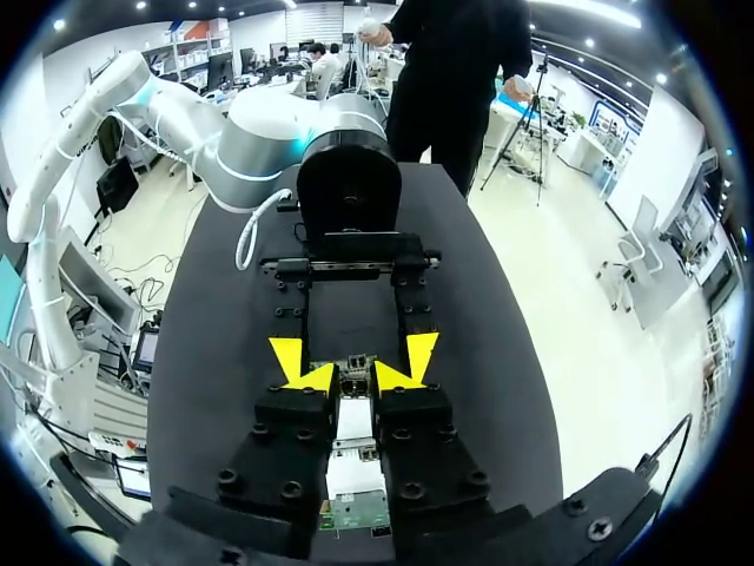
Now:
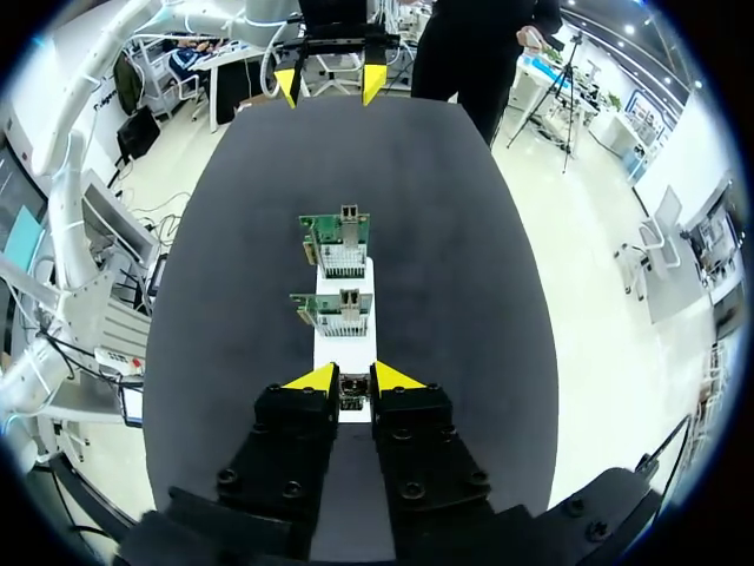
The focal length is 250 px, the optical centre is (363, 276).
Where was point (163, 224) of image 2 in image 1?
[143, 287]
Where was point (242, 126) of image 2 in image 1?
hidden
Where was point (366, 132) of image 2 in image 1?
hidden
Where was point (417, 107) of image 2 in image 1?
hidden
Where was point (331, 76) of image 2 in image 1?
hidden
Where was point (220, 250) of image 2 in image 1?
[211, 355]
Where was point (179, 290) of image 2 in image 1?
[174, 394]
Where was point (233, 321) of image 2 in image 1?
[237, 431]
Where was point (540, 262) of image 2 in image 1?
[525, 302]
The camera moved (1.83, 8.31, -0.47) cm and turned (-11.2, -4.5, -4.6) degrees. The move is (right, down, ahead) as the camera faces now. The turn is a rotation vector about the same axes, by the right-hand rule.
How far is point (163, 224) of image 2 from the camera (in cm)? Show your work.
In image 1: (143, 287)
Lens distortion: too large to triangulate
Estimated depth ~ 135.8 cm
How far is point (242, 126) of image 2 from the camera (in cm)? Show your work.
In image 1: hidden, so can't triangulate
Estimated depth ~ 53.1 cm
